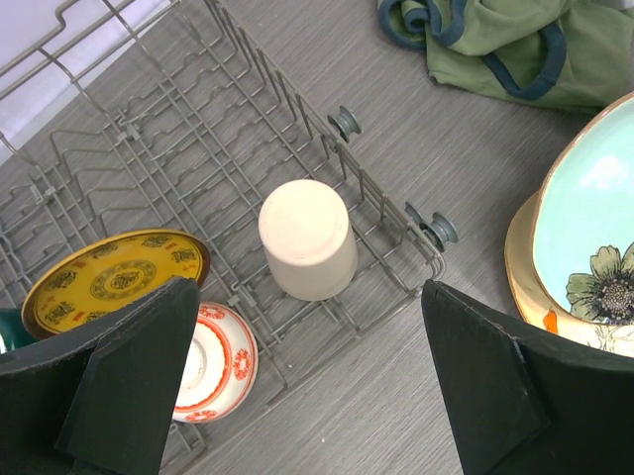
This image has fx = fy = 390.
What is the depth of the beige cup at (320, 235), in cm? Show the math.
Physical size ≈ 5.8 cm
Edge pixels: (265, 252), (351, 227)
Apparent size = √((351 - 265)² + (252 - 227)²) = 90 px
Distance = focal length · physical size / apparent size = 390 · 5.8 / 90 = 25.1 cm
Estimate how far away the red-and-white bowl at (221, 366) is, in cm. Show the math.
Physical size ≈ 9.8 cm
Edge pixels: (207, 421), (234, 313)
Apparent size = √((234 - 207)² + (421 - 313)²) = 111 px
Distance = focal length · physical size / apparent size = 390 · 9.8 / 111 = 34.4 cm
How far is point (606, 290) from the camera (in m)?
0.312
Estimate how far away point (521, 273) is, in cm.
33.2
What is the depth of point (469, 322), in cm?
10.5
